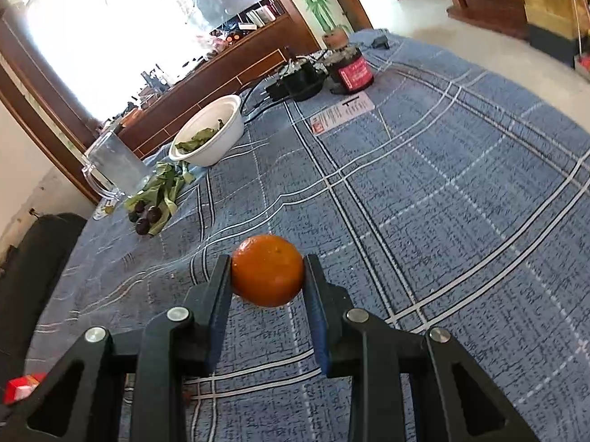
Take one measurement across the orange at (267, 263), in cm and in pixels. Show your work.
Real size ~ 3.0 cm
Edges: (267, 234), (267, 307)
Size in the image = 307 - 234 = 73 px
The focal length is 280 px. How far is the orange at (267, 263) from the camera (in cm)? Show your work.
Distance = focal length * real size / size in the image = 280 * 3.0 / 73 = 11.5 cm
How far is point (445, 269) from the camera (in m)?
0.14
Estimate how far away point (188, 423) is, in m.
0.15
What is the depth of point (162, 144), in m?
1.19
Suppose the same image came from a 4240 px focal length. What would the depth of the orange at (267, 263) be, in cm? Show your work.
Distance = focal length * real size / size in the image = 4240 * 3.0 / 73 = 174.2 cm
